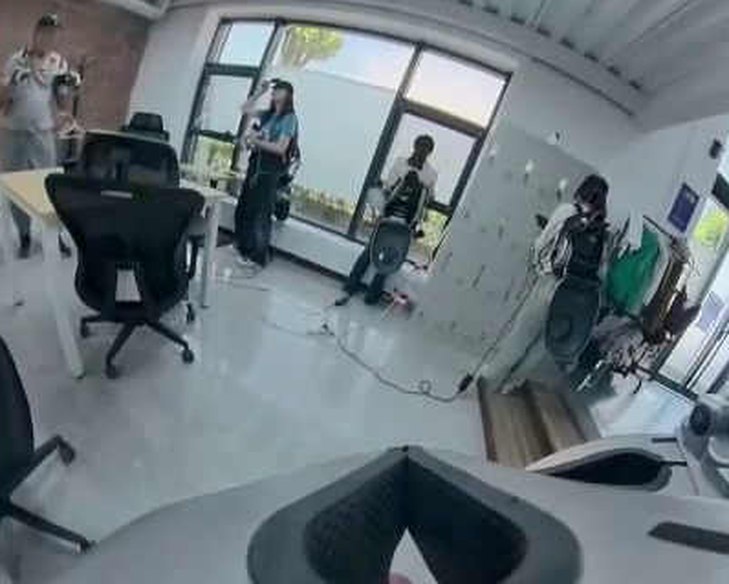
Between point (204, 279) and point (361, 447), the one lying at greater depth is point (204, 279).
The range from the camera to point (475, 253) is 2.10 m.
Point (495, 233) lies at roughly 2.01 m from the camera.
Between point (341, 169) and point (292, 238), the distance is 0.91 m.
